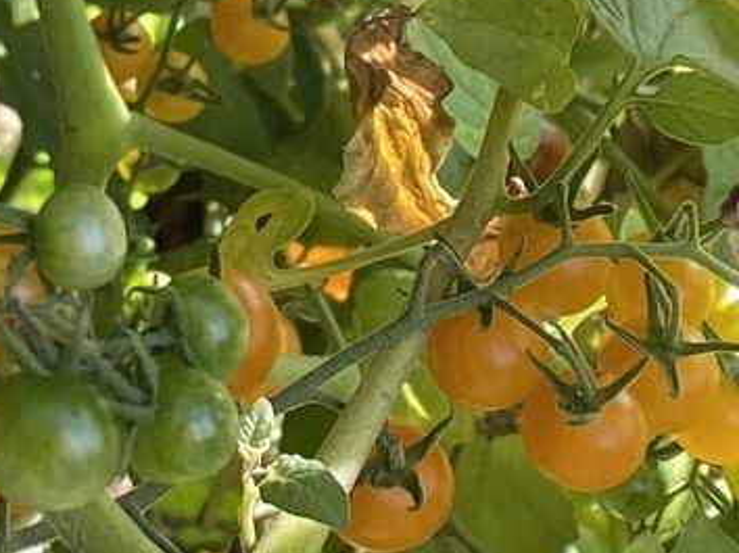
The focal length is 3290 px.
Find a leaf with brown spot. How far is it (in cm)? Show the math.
Position in the image: (395, 128)
Opposite edges: (387, 9), (401, 230)
Size in pixels = √((401 − 387)² + (230 − 9)²) = 221 px
Real size ≈ 3.7 cm
Distance = focal length × real size ÷ size in pixels = 3290 × 3.7 ÷ 221 = 55.1 cm
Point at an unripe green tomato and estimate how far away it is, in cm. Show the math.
Position in the image: (184, 428)
Opposite edges: (157, 481), (211, 378)
Size in pixels = √((211 − 157)² + (481 − 378)²) = 116 px
Real size ≈ 1.4 cm
Distance = focal length × real size ÷ size in pixels = 3290 × 1.4 ÷ 116 = 39.7 cm
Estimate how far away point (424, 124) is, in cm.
54.1
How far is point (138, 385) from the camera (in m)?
0.388
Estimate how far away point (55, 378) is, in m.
0.375
